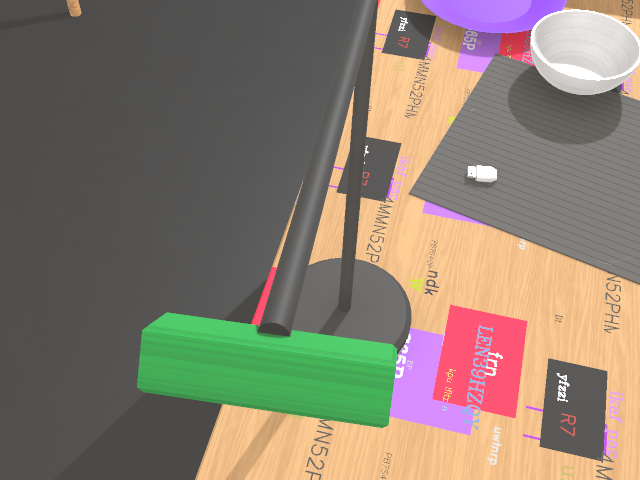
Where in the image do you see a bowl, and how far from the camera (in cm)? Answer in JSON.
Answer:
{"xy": [584, 51], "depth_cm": 100.9}

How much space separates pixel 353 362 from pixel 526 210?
615 millimetres

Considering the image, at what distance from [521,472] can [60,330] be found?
1074mm

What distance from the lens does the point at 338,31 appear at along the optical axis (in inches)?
82.44

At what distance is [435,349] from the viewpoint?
76.4 centimetres

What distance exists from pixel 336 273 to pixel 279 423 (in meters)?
0.15

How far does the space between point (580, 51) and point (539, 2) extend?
4.05 inches

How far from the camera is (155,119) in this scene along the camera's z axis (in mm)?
1895

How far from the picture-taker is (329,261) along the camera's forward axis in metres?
0.80

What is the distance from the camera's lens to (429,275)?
815mm

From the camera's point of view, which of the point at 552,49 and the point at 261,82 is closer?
the point at 552,49

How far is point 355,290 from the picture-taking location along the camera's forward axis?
30.78 inches

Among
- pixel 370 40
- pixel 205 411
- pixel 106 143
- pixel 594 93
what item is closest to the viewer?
pixel 370 40

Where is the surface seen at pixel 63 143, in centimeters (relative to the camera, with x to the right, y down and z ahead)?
(-56.5, -21.2, 184.7)

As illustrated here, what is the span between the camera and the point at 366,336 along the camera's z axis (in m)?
0.75

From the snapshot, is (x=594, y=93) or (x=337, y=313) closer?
(x=337, y=313)

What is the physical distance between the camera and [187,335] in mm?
295

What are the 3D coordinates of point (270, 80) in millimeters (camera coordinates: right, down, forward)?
(-117, -376, 1980)
